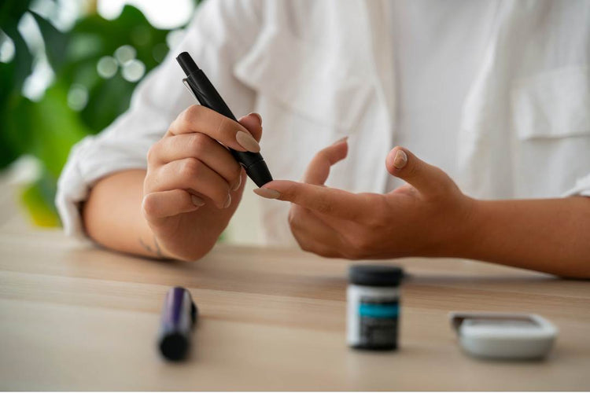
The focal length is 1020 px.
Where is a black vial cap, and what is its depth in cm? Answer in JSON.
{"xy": [375, 275], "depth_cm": 59.6}
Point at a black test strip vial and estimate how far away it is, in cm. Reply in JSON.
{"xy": [373, 306], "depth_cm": 59.9}
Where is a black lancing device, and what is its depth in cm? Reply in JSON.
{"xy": [222, 108], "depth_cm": 76.8}
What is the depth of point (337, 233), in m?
0.832
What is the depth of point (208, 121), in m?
0.750
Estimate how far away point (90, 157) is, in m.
1.003
